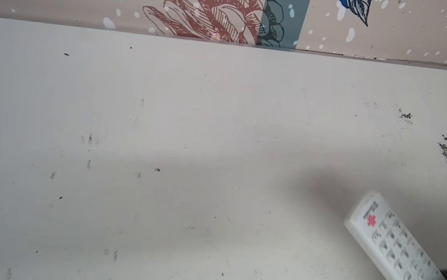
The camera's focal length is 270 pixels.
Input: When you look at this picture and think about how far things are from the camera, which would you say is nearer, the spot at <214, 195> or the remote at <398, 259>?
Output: the remote at <398, 259>
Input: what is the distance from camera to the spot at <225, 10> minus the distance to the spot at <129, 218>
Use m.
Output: 0.203 meters
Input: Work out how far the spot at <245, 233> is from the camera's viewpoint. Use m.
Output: 0.325 meters
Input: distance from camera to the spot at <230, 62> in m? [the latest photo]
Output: 0.497 meters
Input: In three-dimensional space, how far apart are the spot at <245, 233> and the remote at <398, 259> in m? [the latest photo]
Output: 0.166 meters
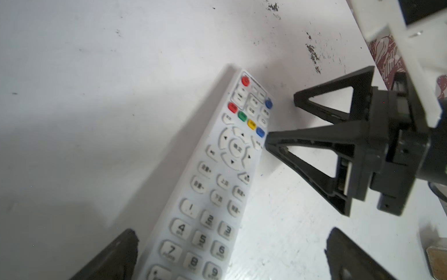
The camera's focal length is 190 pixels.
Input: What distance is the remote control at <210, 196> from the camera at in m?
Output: 0.127 meters
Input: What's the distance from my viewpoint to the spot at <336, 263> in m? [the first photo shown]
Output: 0.319 meters
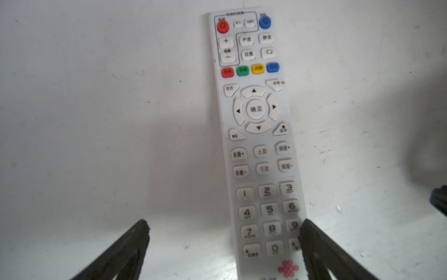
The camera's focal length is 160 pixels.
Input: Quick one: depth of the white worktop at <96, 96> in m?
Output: 0.125 meters
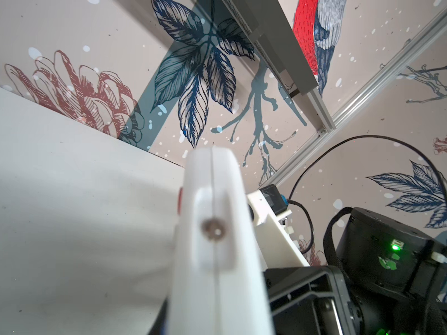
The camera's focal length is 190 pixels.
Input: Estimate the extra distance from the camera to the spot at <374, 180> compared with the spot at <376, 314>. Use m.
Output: 0.474 meters
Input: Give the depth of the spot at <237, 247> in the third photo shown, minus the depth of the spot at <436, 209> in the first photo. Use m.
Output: -0.286 meters
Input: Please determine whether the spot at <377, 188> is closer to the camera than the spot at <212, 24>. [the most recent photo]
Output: no
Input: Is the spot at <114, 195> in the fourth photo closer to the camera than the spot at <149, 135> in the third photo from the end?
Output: no
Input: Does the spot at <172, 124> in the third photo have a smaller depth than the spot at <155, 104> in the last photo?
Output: yes
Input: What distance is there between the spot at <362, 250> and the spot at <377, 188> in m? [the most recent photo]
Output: 0.585 meters
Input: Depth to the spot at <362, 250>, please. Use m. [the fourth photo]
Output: 0.191 meters
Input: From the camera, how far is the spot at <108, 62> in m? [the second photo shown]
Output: 0.128 meters
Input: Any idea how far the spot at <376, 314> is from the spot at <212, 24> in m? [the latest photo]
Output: 0.511 meters
